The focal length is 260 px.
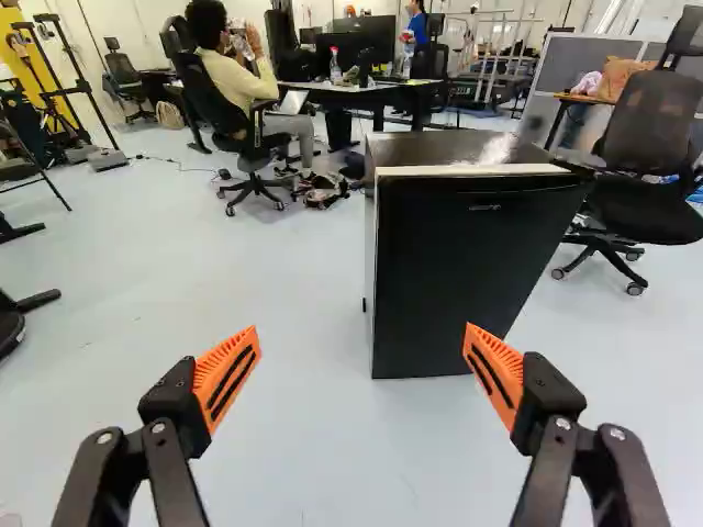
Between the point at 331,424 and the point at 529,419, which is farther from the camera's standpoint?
the point at 331,424

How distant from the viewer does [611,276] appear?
1530mm

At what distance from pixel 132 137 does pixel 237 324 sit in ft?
16.037

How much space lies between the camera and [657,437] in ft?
2.861

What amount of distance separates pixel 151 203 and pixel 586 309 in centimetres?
326.5

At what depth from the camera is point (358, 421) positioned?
0.923 meters

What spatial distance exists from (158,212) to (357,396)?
7.387 ft

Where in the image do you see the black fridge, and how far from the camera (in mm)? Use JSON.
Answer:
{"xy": [467, 275], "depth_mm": 702}

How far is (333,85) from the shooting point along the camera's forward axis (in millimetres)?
1973

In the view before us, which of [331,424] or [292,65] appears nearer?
[331,424]

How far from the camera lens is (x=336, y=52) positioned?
1.970 metres

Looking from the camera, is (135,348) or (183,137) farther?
(183,137)

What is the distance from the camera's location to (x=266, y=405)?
3.165 ft

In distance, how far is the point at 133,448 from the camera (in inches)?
3.94

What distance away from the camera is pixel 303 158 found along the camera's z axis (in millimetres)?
2249

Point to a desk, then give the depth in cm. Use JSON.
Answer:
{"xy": [395, 92], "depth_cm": 192.7}

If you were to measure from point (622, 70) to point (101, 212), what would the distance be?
447.7 cm

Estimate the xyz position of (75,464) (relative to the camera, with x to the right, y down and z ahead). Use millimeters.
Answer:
(-102, 67, 88)

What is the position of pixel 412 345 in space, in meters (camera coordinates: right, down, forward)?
(0.170, 0.238, 0.899)
